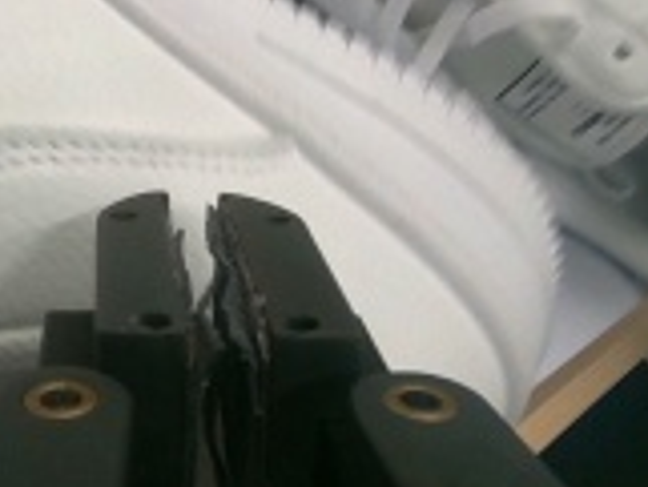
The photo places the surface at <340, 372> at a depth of 8.5 centimeters.
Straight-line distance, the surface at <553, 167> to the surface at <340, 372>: 26.0 centimeters.
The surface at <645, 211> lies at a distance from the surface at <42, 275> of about 27.9 centimeters.
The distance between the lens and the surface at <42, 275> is 10.6 centimeters.
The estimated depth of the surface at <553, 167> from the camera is 33.1 centimeters.
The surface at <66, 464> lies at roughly 6.5 centimeters from the camera.
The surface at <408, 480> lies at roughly 6.9 centimeters from the camera.
